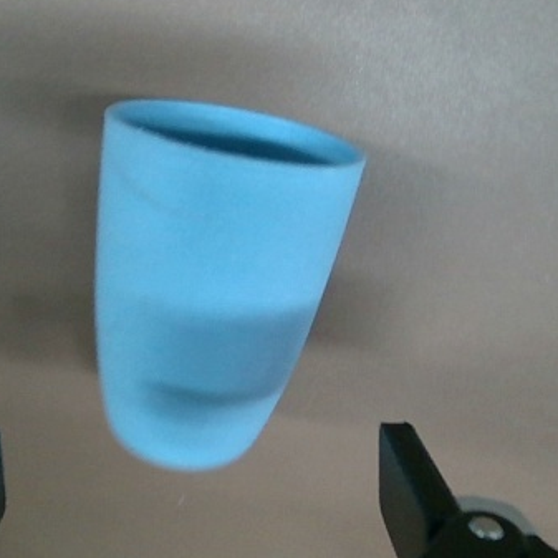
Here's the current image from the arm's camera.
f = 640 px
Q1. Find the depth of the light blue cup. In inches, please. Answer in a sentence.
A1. The camera is separated from the light blue cup by 6.6 in.

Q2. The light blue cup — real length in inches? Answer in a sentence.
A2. The longest visible dimension of the light blue cup is 4.5 in.

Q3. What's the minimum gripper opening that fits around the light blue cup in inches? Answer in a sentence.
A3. The light blue cup measures 2.6 in across.

